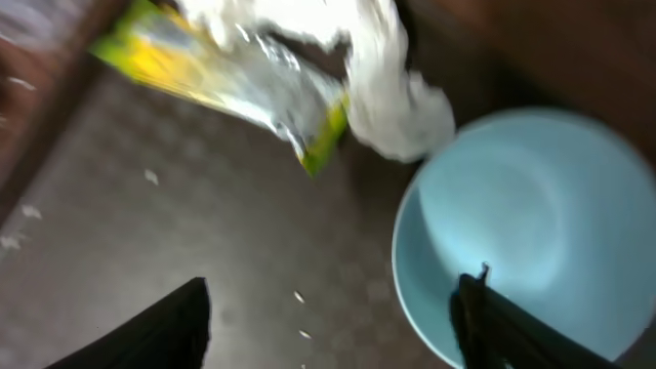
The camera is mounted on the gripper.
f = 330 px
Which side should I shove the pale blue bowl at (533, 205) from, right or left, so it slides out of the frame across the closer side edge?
Left.
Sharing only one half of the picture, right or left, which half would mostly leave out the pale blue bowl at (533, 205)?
Left.
